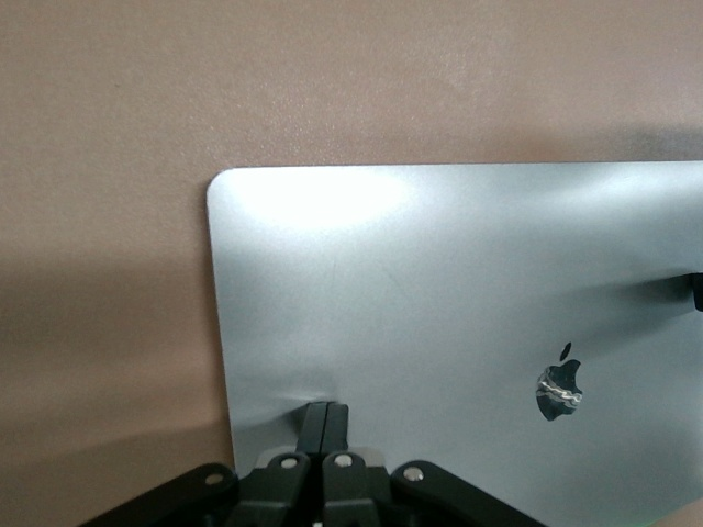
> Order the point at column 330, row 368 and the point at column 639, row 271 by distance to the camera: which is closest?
The point at column 330, row 368.
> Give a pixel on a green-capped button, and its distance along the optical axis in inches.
I can't spot any green-capped button.
